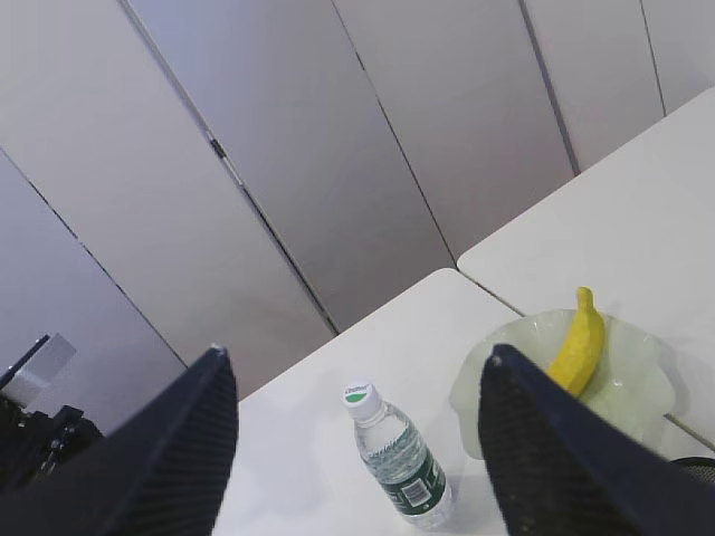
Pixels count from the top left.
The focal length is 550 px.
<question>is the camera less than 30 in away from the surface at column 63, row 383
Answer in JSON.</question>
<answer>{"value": false}</answer>
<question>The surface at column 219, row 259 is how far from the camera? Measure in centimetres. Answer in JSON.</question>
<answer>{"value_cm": 132.1}</answer>
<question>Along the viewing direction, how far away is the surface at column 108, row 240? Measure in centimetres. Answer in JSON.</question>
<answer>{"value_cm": 123.4}</answer>
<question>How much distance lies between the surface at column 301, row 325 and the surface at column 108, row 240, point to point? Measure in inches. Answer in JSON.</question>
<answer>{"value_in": 20.2}</answer>
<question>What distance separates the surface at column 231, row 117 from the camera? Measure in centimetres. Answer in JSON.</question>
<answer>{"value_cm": 122.0}</answer>
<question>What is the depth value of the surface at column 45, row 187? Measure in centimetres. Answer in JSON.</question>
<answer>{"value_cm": 115.6}</answer>
